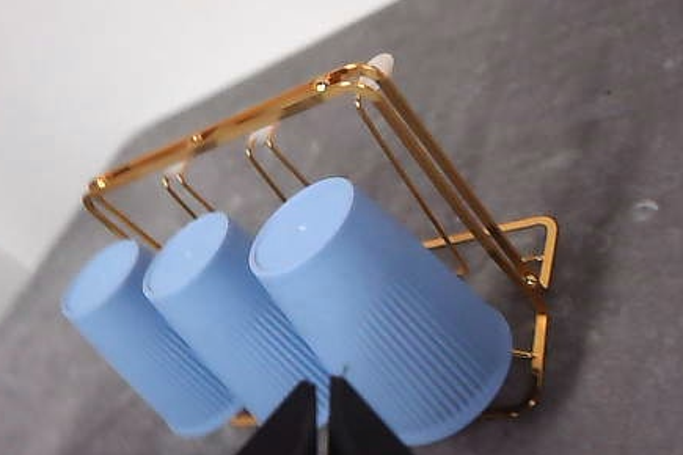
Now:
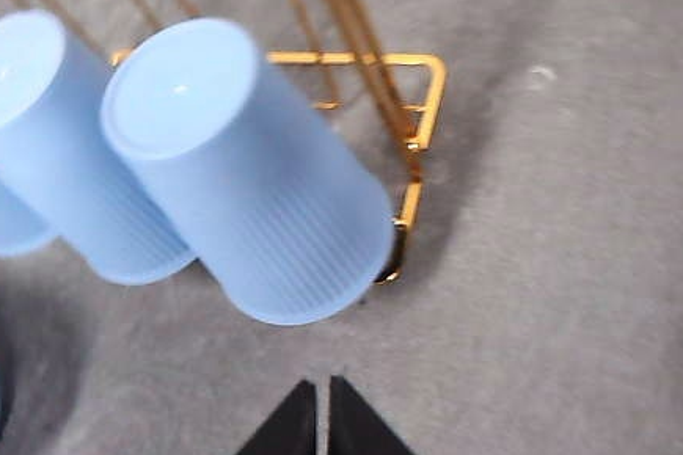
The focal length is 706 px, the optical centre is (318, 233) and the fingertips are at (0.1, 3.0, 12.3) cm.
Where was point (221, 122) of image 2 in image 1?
[328, 237]
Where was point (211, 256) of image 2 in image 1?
[341, 367]
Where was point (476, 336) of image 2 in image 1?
[620, 444]
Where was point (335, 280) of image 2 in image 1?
[458, 388]
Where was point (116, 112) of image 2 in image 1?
[258, 254]
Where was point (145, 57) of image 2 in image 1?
[280, 214]
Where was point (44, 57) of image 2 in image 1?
[215, 236]
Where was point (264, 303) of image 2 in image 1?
[397, 416]
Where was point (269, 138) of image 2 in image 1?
[369, 249]
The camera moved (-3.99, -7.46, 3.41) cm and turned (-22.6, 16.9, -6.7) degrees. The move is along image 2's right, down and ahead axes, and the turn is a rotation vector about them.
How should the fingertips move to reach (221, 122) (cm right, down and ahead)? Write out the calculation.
Same point in image 1: (328, 237)
Lens distortion: small
Corrected for the turn = (328, 237) rotated by (22.6, -16.9, 6.7) degrees = (121, -76)
Shift in y = -76 - 122 = -198 px
Pixels from centre = -76 - 233 = -309 px
Depth = (focal length × move down - pixels from centre × move ahead) / shift = (706 × (-7.46) - (-309) × 3.41) / (-198) = (-5266.76 - (-1053.69)) / (-198) = -4213.07 / (-198) = 21.3 cm
Right of the camera = (x - centre x) × depth / focal length = (221 - 318) × 21.3 / 706 = -2.9 cm
Down from the camera = (y - centre y) × depth / focal length = (122 - 233) × 21.3 / 706 = -3.3 cm
From the fingertips = (right, down, depth) - fingertips = (-2.9, -3.3, 21.3) - (0.1, 3.0, 12.3) = (-3.0, -6.3, 9.0) cm
Between the fingers? no
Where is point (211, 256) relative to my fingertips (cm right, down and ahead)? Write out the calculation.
Same point in image 1: (341, 367)
Lens distortion: small
Corrected for the turn = (341, 367) rotated by (22.6, -16.9, 6.7) degrees = (126, 72)
Shift in y = 72 - 256 = -184 px
Pixels from centre = 72 - 233 = -161 px
Depth = (focal length × move down - pixels from centre × move ahead) / shift = (706 × (-7.46) - (-161) × 3.41) / (-184) = (-5266.76 - (-549.01)) / (-184) = -4717.75 / (-184) = 25.6 cm
Right of the camera = (x - centre x) × depth / focal length = (211 - 318) × 25.6 / 706 = -3.9 cm
Down from the camera = (y - centre y) × depth / focal length = (256 - 233) × 25.6 / 706 = 0.8 cm
From the fingertips = (right, down, depth) - fingertips = (-3.9, 0.8, 25.6) - (0.1, 3.0, 12.3) = (-4.0, -2.2, 13.3) cm
Between the fingers? no
